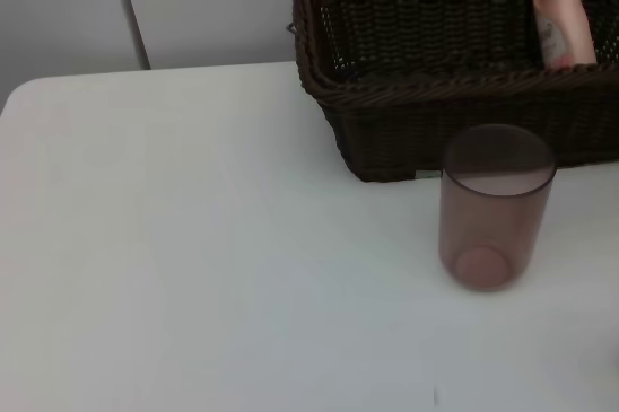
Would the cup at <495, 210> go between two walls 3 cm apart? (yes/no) no
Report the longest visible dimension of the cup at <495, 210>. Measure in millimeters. ~113 mm
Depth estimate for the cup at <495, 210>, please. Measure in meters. ~0.409 m
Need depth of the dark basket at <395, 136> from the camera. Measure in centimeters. ~51.0 cm
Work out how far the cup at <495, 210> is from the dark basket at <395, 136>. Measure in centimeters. ~13.1 cm
